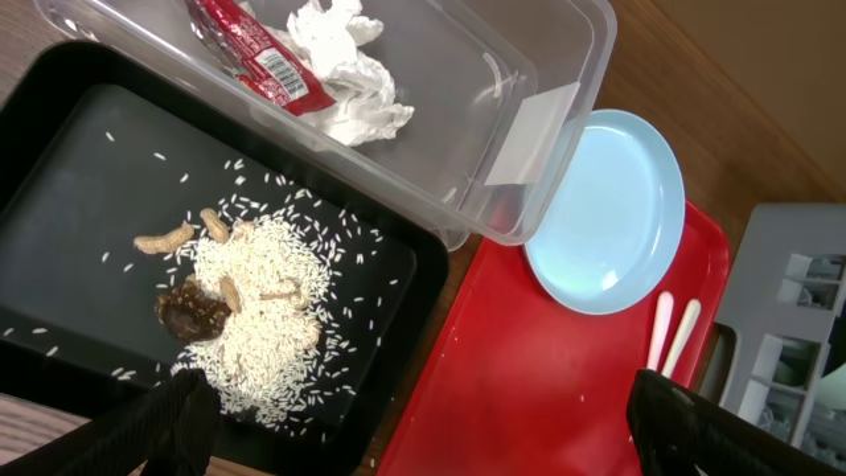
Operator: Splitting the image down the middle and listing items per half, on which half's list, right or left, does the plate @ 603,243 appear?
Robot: Right.
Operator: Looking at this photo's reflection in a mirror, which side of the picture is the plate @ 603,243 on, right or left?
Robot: Left.
